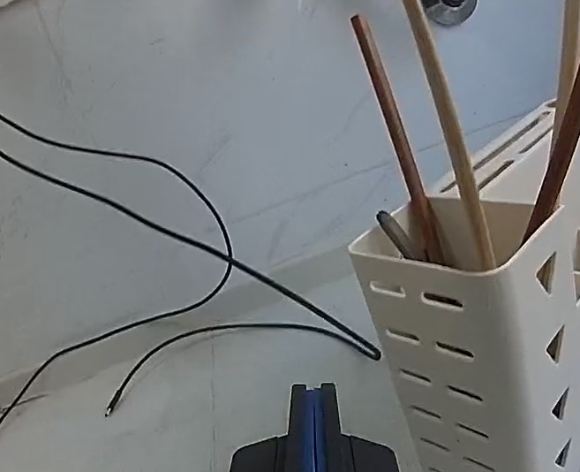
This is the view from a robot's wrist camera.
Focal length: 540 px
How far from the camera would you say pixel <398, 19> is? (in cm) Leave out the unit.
50.7

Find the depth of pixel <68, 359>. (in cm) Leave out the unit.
57.4

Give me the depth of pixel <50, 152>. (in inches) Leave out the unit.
19.9

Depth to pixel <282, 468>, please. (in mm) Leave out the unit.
97

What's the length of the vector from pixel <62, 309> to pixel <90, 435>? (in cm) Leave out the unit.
15.7

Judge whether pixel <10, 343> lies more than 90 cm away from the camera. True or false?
false

